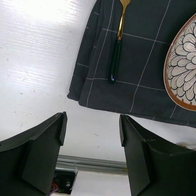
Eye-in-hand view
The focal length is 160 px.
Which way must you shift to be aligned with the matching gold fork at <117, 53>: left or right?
Right.
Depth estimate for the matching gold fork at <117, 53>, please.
Approximately 28.1 cm.
